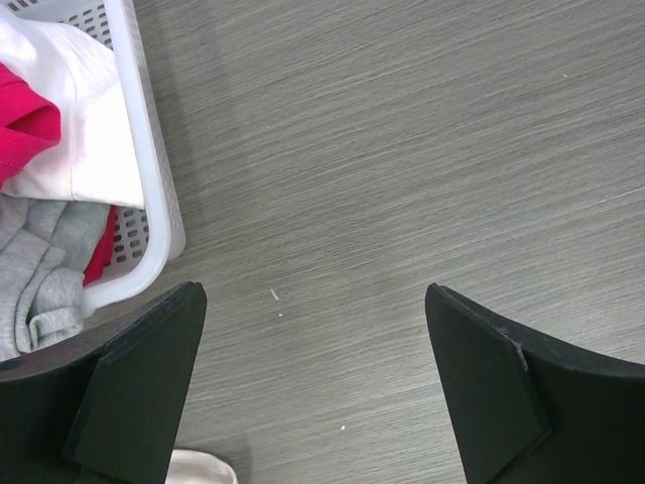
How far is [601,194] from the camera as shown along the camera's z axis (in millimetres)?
300

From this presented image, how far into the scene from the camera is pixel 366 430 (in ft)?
1.011

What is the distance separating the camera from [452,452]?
0.297 meters

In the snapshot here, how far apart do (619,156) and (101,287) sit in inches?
15.01

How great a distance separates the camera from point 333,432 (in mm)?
312

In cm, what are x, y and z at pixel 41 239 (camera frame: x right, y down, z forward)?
(-19.5, -0.3, 27.0)

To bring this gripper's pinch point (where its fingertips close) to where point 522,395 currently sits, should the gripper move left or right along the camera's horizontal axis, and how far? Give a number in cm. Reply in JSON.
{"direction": "right", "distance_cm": 4.4}

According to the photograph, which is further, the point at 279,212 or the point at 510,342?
the point at 279,212

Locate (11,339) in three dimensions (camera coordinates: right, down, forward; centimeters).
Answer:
(-17.7, 5.4, 22.2)

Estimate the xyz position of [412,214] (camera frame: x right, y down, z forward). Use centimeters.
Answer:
(7.2, -2.4, 32.0)

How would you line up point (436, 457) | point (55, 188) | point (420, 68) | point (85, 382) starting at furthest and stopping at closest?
point (420, 68) > point (436, 457) > point (55, 188) > point (85, 382)

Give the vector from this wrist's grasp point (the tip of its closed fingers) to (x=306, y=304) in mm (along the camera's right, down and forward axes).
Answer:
(-10, 31, 177)

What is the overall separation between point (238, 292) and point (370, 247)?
0.386ft

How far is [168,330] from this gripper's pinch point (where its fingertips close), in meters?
0.055

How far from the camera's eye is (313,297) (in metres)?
0.326

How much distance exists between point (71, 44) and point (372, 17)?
268mm

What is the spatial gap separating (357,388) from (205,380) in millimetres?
128

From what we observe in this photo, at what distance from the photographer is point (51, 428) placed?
6.5 cm

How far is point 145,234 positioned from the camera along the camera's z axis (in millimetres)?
348

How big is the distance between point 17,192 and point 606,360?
0.328 metres

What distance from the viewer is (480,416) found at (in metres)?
0.100

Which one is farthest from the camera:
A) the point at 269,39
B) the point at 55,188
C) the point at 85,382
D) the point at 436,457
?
the point at 269,39

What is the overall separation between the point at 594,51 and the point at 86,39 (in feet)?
1.449

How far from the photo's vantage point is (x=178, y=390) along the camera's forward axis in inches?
4.81

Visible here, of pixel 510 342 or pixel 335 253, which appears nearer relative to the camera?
pixel 510 342

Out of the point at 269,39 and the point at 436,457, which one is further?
the point at 269,39

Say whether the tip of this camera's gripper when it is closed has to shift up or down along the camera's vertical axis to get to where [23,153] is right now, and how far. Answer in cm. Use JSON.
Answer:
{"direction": "up", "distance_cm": 6.9}
